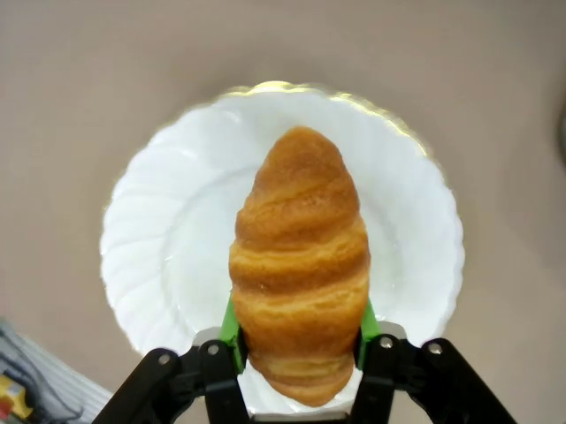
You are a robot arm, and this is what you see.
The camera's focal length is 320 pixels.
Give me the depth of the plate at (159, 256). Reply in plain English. 17.8 centimetres.
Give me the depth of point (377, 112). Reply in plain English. 15.8 centimetres.
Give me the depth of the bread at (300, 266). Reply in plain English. 10.3 centimetres.
